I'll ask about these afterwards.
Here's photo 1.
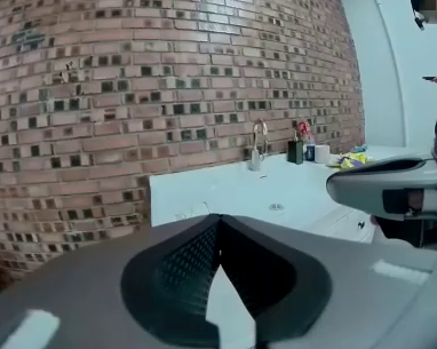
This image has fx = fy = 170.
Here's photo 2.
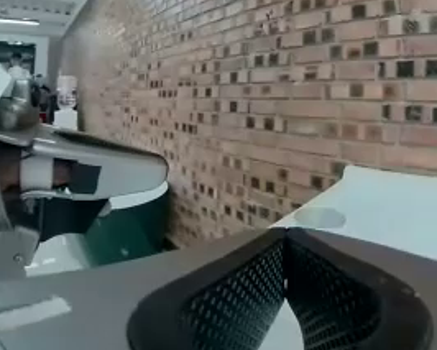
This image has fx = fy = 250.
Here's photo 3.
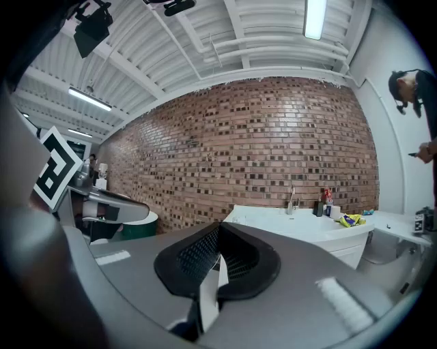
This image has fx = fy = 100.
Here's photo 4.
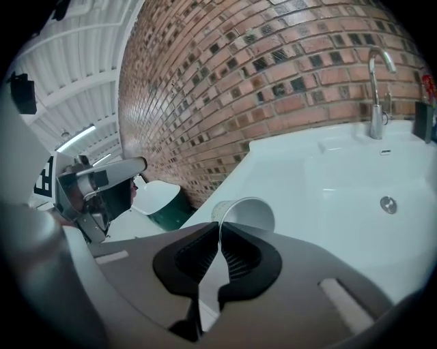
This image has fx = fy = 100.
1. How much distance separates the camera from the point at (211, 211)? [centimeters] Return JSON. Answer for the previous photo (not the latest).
{"value_cm": 105.5}
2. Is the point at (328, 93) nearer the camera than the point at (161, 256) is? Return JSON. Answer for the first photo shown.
{"value": false}
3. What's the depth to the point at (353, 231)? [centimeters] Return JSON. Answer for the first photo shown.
{"value_cm": 63.9}
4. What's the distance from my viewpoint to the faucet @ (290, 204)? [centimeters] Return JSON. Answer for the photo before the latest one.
{"value_cm": 75.7}
